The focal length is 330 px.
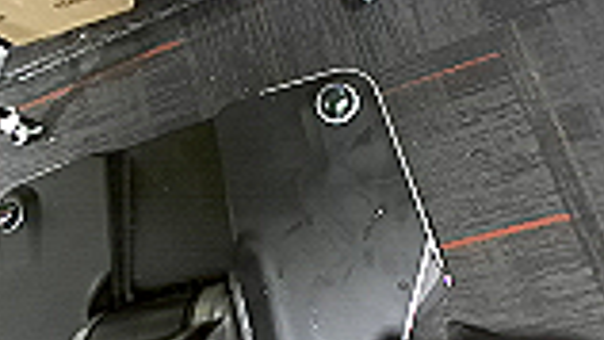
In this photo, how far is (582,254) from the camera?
62.7 centimetres

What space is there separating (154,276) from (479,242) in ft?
1.917

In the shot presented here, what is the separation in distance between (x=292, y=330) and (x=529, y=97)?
24.77 inches

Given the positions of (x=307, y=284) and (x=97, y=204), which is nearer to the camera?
(x=307, y=284)

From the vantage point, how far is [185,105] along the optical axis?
2.596 ft

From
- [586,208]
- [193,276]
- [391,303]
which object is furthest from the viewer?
[586,208]

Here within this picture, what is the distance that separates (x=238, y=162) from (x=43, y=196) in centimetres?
33.3

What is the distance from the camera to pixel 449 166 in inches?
26.84

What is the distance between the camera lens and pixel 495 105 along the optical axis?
68.0 centimetres

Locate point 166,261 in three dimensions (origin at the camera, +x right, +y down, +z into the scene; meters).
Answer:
(-0.194, 0.131, 0.466)

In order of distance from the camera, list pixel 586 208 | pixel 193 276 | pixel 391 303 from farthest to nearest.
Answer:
pixel 586 208 > pixel 193 276 > pixel 391 303

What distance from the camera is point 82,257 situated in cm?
46.8

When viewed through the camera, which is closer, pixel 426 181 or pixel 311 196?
pixel 311 196

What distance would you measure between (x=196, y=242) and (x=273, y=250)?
0.412ft

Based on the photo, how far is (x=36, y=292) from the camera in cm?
46.9

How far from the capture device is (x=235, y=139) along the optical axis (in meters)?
0.463

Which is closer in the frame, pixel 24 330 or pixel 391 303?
pixel 391 303

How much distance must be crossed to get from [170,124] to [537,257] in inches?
32.18

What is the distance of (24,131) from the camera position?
0.791 metres

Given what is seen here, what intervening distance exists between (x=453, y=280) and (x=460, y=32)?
50.1 centimetres

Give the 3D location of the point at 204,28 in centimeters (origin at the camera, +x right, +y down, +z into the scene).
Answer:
(-23.8, -34.4, 80.5)

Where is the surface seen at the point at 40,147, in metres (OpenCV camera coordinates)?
(-0.691, -0.061, 0.843)

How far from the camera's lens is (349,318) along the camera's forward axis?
1.227 ft
